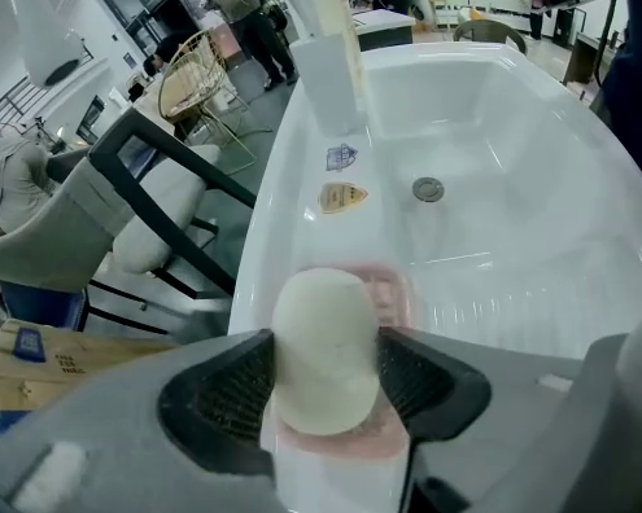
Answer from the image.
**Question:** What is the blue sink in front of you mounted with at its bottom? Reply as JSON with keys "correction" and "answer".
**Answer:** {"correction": "The sink is white, not blue.", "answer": "a round metal drain"}

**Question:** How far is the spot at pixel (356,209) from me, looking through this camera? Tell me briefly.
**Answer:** 170 mm.

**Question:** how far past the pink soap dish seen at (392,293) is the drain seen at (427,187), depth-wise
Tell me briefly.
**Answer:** 182 mm more distance.

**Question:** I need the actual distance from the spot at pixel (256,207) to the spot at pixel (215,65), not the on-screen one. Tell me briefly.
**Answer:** They're about 1526 mm apart.

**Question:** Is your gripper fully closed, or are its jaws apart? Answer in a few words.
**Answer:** Open, with the jaws apart

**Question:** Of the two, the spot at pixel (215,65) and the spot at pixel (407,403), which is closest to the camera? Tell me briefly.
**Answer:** It's the spot at pixel (407,403).

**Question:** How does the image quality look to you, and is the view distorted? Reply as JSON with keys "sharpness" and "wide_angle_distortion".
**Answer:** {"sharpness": "somewhat soft", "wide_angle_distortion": true}

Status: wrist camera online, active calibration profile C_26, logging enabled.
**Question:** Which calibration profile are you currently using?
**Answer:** The active calibration profile is C_26.

